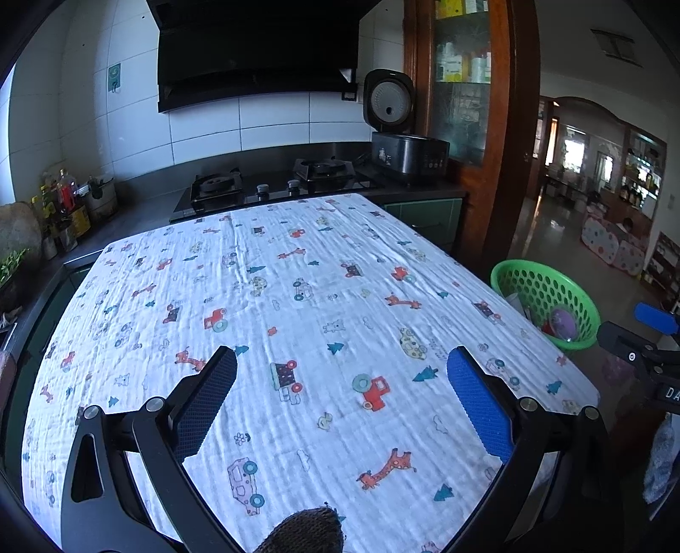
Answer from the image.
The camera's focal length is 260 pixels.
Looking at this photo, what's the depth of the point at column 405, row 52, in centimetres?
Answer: 100.1
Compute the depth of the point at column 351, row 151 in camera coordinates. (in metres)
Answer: 1.235
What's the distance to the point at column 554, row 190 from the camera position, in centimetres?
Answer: 401.4
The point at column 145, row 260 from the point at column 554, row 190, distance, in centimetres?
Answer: 635.8
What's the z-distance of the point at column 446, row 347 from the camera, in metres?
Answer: 0.287
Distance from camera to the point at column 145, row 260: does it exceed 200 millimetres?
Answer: yes
